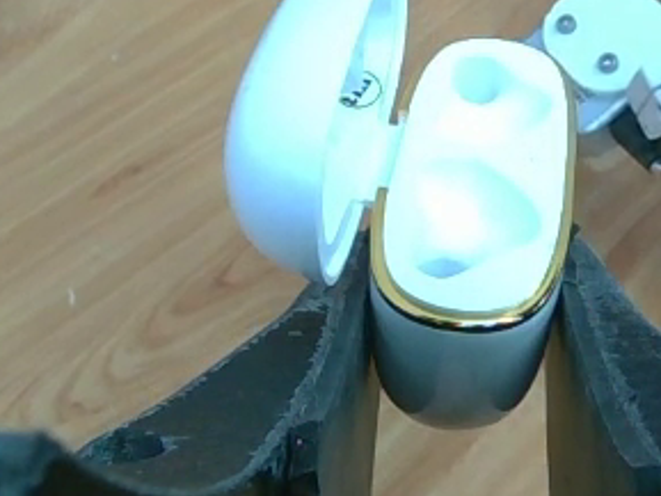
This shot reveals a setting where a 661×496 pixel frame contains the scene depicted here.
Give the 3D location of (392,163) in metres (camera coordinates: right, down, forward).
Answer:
(0.008, -0.011, 0.123)

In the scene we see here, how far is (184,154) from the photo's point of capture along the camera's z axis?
0.45 m

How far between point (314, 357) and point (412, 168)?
0.03m

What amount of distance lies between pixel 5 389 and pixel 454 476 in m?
0.17

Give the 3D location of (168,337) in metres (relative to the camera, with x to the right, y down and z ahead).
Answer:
(-0.061, 0.033, 0.400)

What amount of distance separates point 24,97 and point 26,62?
21 mm

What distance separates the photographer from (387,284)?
0.11 metres

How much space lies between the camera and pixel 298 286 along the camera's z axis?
413 millimetres

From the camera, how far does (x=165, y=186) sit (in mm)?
436

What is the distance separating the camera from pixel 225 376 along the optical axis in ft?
0.32

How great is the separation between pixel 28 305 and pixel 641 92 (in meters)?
0.26

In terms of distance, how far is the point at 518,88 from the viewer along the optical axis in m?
0.13

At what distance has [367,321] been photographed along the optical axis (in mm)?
117

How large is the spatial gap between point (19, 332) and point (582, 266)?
31.1cm

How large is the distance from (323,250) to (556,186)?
0.03 meters

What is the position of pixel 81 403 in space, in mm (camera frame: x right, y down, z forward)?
(-89, 55, 386)

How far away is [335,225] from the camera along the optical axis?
4.32 inches

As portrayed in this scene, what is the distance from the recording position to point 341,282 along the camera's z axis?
12.3cm
